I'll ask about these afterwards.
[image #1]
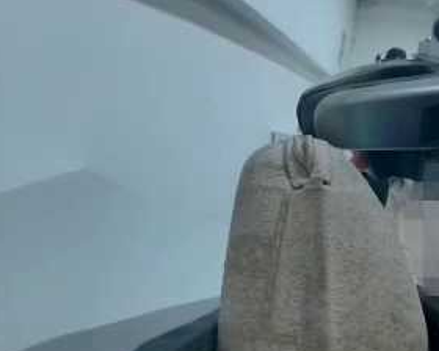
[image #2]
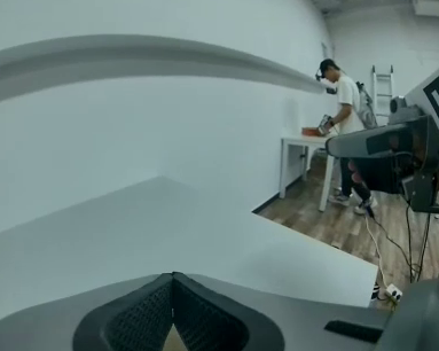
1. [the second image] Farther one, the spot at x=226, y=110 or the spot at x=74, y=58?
The spot at x=226, y=110.
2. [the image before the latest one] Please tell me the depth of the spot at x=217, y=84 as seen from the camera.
1.39 m.
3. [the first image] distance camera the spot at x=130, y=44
0.90 m.
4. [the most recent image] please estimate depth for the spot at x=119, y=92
0.77 m.
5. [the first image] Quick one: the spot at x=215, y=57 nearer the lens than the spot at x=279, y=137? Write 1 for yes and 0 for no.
1
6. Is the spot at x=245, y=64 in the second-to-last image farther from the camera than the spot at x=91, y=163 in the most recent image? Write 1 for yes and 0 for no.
1
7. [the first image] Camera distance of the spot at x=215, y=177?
1.61 m.
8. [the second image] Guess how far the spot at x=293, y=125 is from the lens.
2.39 m.
